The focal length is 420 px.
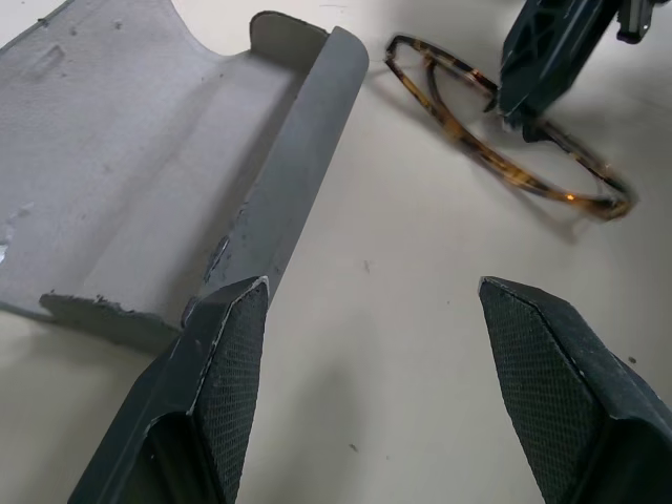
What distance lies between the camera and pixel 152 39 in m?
0.181

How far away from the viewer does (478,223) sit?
16.8 centimetres

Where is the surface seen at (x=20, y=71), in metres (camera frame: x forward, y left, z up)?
(0.136, 0.104, 0.060)

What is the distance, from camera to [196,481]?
0.063m

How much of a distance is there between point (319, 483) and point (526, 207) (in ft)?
0.439

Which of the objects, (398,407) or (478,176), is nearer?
(398,407)

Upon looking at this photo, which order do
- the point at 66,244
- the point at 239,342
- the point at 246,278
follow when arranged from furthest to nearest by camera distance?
the point at 66,244, the point at 246,278, the point at 239,342

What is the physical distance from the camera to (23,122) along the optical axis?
0.137m

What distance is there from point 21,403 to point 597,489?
0.137 m

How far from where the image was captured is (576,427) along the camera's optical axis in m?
0.063

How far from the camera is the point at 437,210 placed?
16.9 cm

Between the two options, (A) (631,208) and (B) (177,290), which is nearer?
(B) (177,290)

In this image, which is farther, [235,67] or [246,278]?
[235,67]

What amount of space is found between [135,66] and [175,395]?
163 millimetres

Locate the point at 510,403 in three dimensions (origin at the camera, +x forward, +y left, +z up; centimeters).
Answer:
(8.7, -3.7, -3.2)

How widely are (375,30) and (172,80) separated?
0.114m

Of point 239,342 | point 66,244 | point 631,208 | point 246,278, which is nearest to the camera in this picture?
point 239,342

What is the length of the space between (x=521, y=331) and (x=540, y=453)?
0.072 feet

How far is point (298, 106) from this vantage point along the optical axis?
14.4 centimetres

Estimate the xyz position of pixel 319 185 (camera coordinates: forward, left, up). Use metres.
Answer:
(0.155, 0.006, 0.025)

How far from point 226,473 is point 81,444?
0.068 meters

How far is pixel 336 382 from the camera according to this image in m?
0.127

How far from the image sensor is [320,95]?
15.3 centimetres
